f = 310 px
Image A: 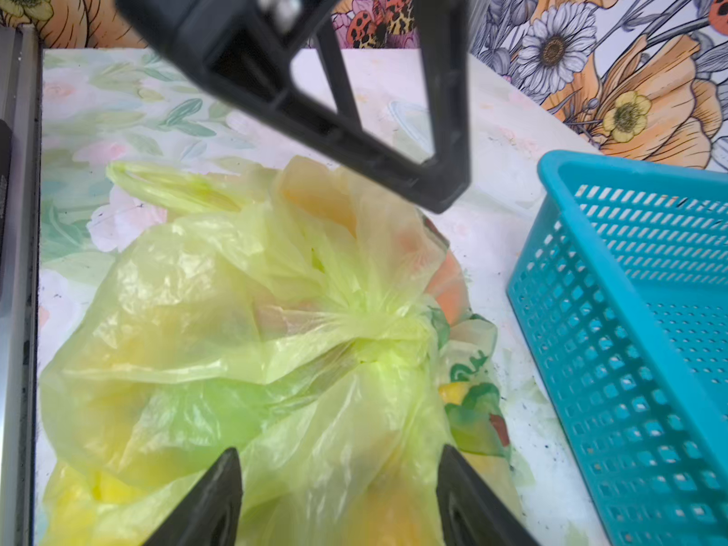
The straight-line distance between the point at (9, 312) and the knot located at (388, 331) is 249mm.
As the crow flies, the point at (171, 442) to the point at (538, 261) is 248mm.
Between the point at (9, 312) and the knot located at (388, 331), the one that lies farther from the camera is the point at (9, 312).
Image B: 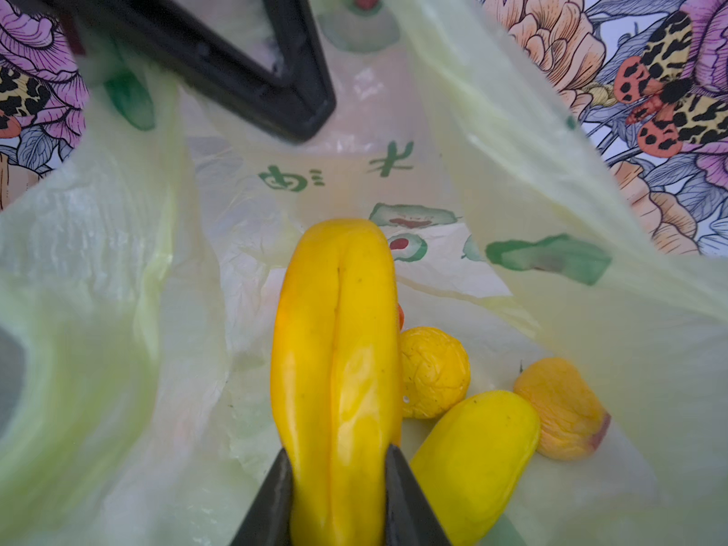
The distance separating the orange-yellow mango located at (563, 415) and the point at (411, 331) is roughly 117mm.
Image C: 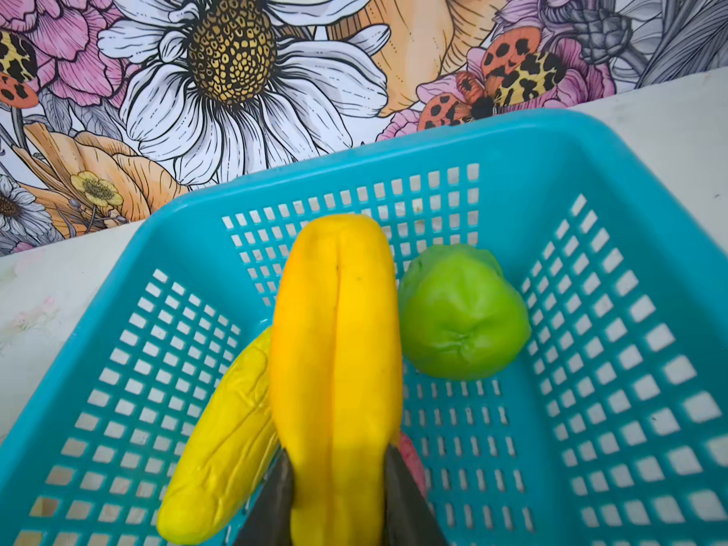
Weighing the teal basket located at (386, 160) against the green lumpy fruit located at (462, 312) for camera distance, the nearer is the green lumpy fruit.
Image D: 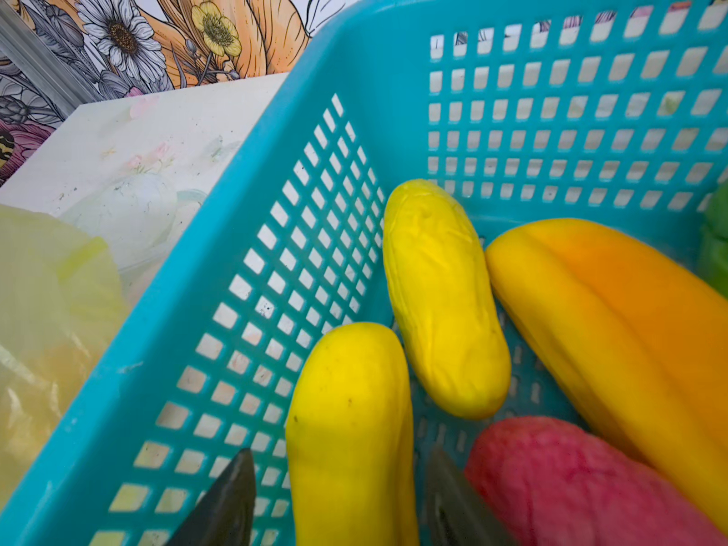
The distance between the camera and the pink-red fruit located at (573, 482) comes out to 80mm.
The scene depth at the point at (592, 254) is 129mm.
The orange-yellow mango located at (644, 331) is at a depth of 108mm.
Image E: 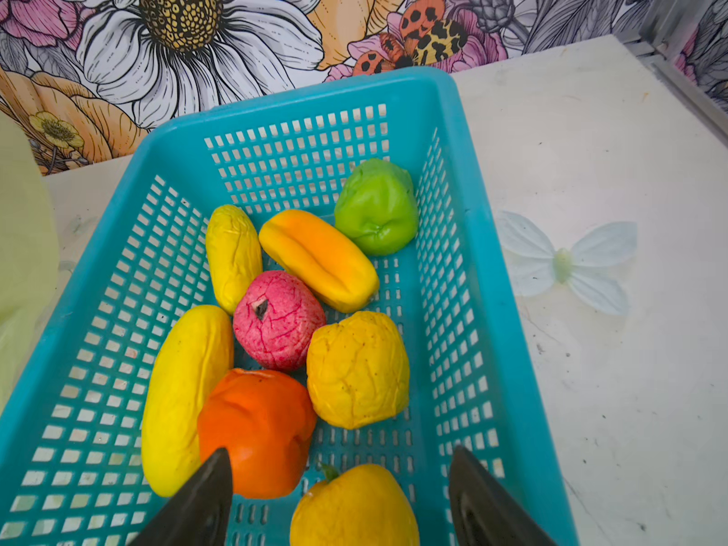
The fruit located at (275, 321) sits 200mm from the camera.
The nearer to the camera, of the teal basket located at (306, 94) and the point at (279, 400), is the point at (279, 400).
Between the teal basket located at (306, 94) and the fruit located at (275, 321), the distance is 173mm.
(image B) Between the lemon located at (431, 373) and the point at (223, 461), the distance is 164mm.
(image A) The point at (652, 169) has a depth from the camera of 250mm.
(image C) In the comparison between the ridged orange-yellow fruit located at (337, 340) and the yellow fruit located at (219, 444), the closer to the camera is the ridged orange-yellow fruit.
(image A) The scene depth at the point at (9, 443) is 144mm.
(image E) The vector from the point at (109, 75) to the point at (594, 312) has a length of 604mm.
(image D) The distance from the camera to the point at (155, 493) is 80mm.
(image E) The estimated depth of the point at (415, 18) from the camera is 397mm.
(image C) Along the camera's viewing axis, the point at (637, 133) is 299mm out.
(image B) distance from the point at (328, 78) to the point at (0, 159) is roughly 502mm
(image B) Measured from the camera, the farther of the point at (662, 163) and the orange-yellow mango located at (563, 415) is the point at (662, 163).
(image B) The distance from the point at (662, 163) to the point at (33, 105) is 798mm.
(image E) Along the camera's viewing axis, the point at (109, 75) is 398mm out.
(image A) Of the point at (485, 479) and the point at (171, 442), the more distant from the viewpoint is the point at (485, 479).
